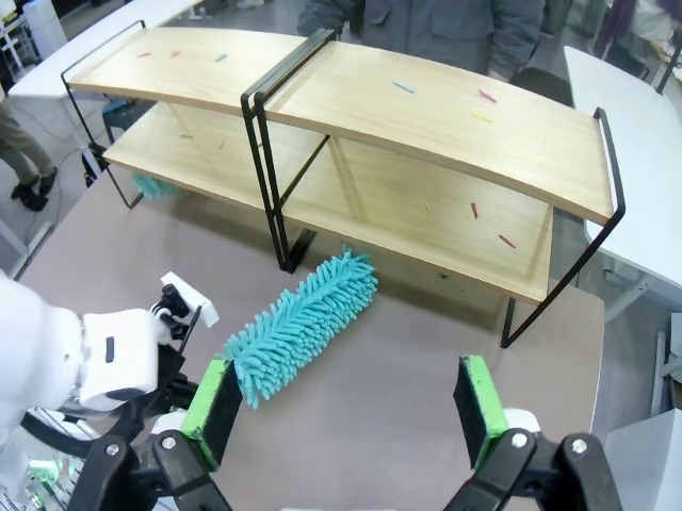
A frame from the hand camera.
Which of the shelves seen at <448, 128> or the teal fluffy duster seen at <303, 324> is the shorter distance from the camera? Answer in a sentence. Answer: Pretty sure it's the shelves.
Is the surface at <548, 162> more in the foreground than the surface at <157, 72>? Answer: yes
What depth does the camera see the surface at <391, 330> at, in cm? Answer in a sentence. Answer: I'd estimate 62.1cm.
Which has more distance from the camera: the surface at <583, 88> or the surface at <129, 291>? Tell me briefly. Answer: The surface at <583, 88>, I'd say.
